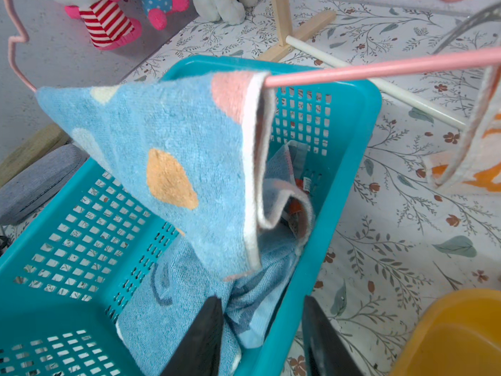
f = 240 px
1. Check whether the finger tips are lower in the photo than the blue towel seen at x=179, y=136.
yes
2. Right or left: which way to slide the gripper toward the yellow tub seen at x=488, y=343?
right
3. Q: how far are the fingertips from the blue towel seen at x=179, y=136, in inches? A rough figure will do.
4 inches
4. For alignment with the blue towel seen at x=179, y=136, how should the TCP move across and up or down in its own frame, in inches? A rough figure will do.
left by 2 inches and up by 2 inches
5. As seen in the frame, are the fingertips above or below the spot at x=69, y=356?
above
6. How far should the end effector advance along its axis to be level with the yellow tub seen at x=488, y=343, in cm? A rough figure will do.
5 centimetres
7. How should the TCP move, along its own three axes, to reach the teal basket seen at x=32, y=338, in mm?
left by 213 millimetres, down by 138 millimetres and forward by 70 millimetres
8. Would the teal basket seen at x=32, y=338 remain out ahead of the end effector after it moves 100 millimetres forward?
no
